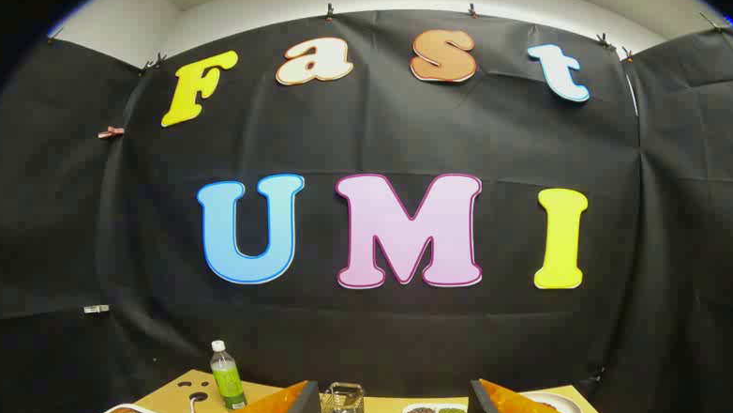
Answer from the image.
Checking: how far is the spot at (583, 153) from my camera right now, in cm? about 74.1 cm
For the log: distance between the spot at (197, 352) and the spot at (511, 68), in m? about 1.424 m
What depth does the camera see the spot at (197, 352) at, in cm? about 77.5 cm
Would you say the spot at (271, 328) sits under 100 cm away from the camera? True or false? true
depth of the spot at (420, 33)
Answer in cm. about 84.3 cm
